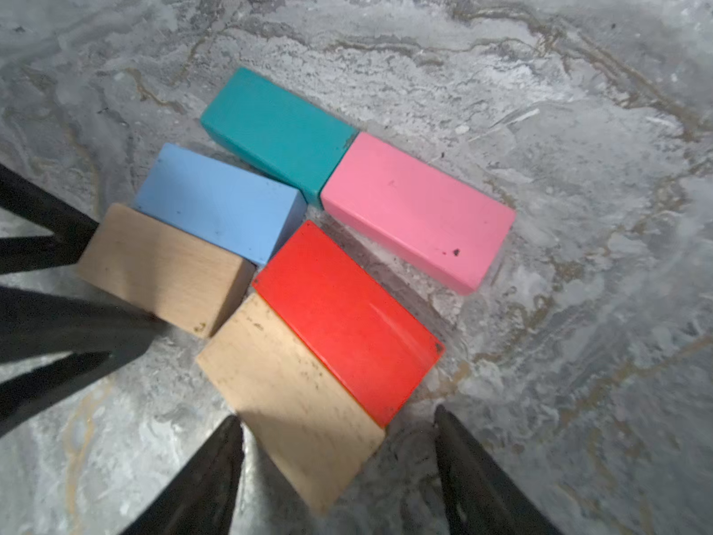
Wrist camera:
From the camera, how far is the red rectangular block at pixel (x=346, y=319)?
93 mm
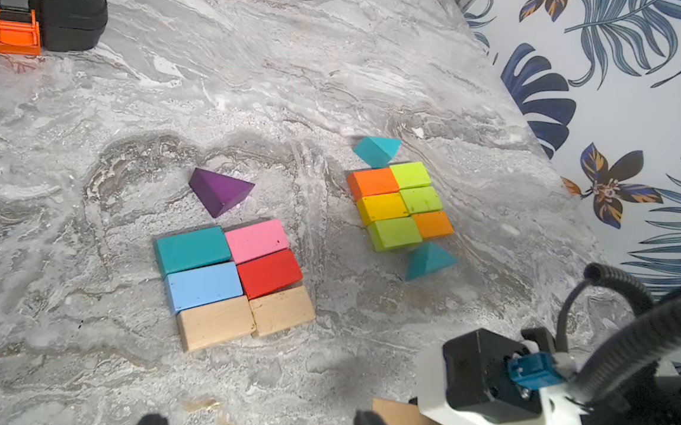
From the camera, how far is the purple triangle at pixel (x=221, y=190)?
360 mm
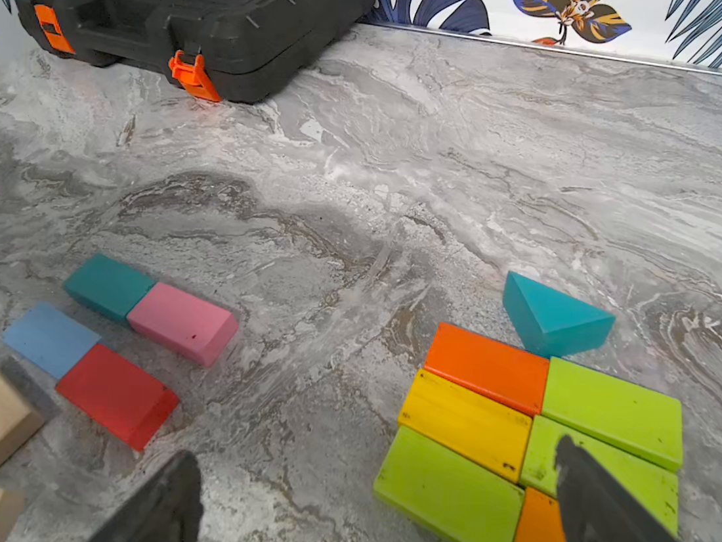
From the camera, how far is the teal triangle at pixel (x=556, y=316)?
231 mm
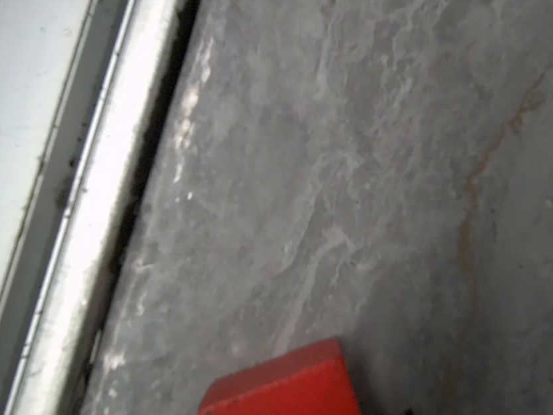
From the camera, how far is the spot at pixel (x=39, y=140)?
99 mm
